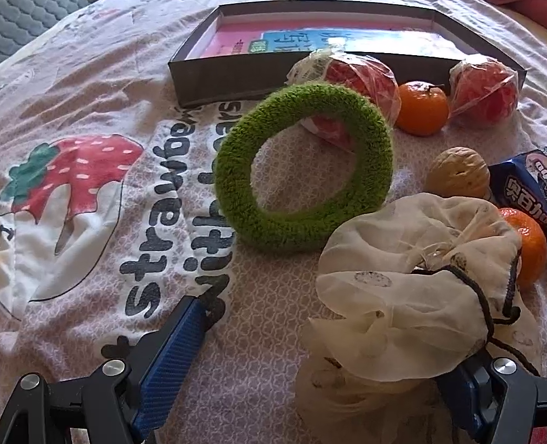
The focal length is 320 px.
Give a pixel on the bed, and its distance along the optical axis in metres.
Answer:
(70,254), 0.136 metres

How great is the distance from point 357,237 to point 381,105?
0.080m

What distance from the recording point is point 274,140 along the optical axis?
18.0 centimetres

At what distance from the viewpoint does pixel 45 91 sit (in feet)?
0.896

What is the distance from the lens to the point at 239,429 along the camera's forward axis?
0.097 meters

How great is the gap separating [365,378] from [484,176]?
0.396 feet

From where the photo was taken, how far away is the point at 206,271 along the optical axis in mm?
133

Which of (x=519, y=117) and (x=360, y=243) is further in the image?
(x=519, y=117)

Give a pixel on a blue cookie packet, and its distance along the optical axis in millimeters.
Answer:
(541,193), 124 millimeters

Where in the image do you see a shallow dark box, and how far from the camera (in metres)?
(223, 78), 0.219 metres

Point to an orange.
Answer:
(525, 246)

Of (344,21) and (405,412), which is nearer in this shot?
(405,412)

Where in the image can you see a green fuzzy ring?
(304, 169)

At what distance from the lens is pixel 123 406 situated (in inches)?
2.57

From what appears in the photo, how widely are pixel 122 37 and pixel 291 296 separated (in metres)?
0.447

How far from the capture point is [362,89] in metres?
0.141

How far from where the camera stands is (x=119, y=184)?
0.164 meters

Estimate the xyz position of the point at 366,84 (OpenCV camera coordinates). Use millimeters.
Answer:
(43, -65, 140)

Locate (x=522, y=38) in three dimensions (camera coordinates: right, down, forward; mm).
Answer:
(416, -319, 367)

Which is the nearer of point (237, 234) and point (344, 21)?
point (237, 234)

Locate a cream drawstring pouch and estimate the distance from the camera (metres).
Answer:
(417, 290), 0.078 metres

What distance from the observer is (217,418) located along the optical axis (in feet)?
0.326

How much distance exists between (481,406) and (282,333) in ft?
0.242
